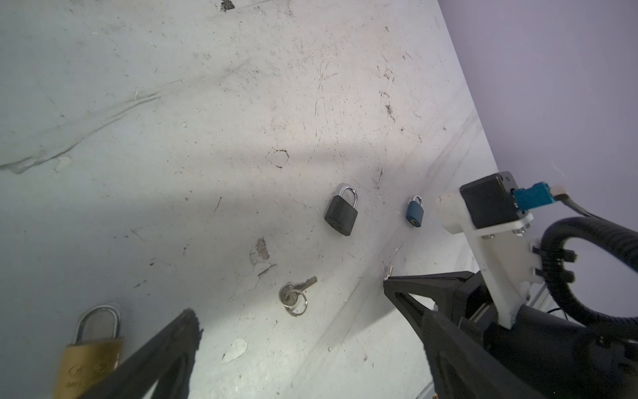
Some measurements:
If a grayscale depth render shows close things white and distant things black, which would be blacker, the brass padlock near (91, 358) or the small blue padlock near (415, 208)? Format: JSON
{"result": "the small blue padlock"}
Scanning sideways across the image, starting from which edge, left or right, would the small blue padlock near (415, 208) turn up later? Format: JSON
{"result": "left"}
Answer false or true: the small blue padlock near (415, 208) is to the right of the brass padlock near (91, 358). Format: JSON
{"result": "true"}
